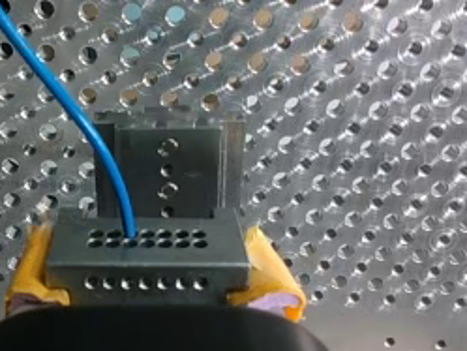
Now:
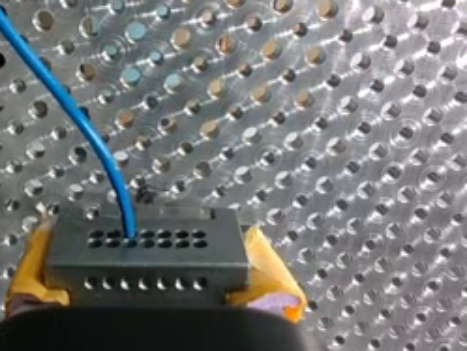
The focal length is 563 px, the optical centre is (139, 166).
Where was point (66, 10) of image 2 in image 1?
out of view
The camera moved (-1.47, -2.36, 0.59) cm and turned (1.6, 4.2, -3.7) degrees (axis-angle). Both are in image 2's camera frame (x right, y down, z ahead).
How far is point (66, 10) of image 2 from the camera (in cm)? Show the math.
Match in image 1: out of view, so can't triangulate
Depth by eye ≈ 24.2 cm
